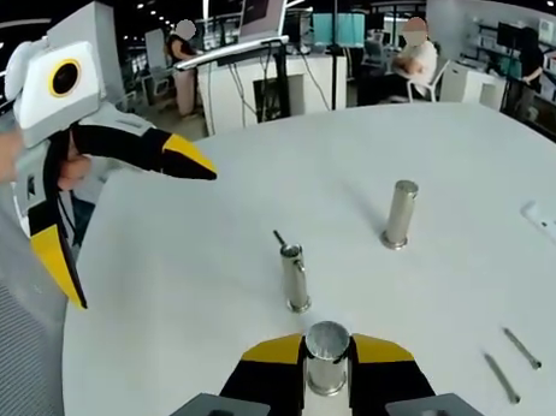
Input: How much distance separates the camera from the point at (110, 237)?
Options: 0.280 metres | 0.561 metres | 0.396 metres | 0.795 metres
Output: 0.280 metres
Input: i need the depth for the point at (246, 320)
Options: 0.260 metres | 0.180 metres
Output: 0.180 metres
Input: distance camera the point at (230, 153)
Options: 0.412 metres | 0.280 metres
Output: 0.412 metres
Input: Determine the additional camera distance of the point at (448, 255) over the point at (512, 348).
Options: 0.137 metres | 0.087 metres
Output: 0.087 metres
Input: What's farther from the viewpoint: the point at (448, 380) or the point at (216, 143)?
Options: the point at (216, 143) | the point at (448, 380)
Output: the point at (216, 143)
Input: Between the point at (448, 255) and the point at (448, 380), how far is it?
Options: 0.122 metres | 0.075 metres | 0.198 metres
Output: 0.122 metres
